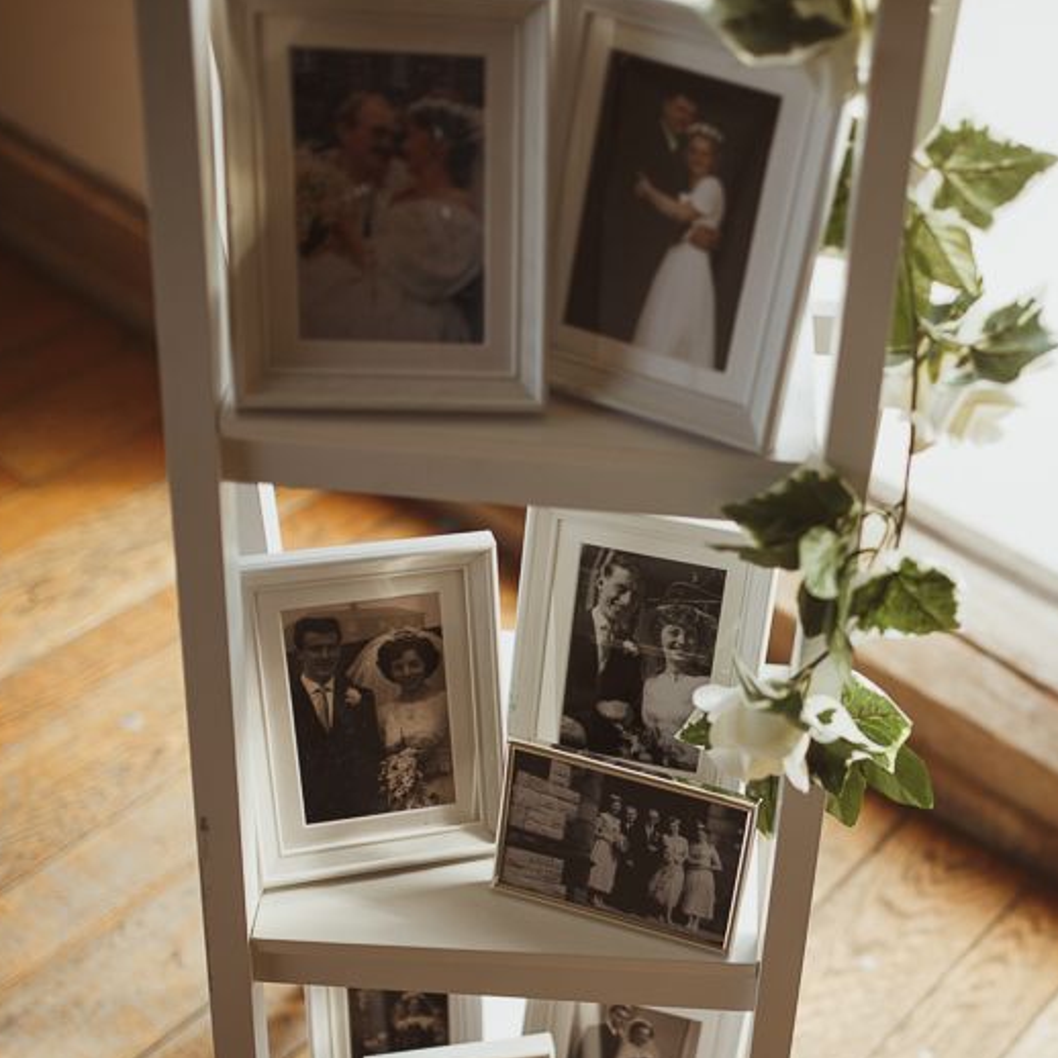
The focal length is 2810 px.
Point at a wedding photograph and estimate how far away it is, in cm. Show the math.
Location: (376, 703)
Endpoints: (364, 871), (385, 544)
Apparent span = sqrt((385 - 364)**2 + (871 - 544)**2) = 328 px
True span ~ 19.8 cm
Distance = focal length * true span / apparent span = 2810 * 19.8 / 328 = 169.6 cm
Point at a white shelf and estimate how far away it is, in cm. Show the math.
Location: (493, 942)
Endpoints: (256, 922), (758, 963)
Apparent span = sqrt((758 - 256)**2 + (963 - 922)**2) = 504 px
True span ~ 30.1 cm
Distance = focal length * true span / apparent span = 2810 * 30.1 / 504 = 167.8 cm
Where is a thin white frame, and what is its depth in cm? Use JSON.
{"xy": [270, 190], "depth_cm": 146.4}
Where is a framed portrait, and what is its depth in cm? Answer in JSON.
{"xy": [385, 190], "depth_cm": 147.2}
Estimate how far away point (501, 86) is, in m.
1.450
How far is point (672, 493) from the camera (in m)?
1.486
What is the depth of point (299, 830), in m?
1.714
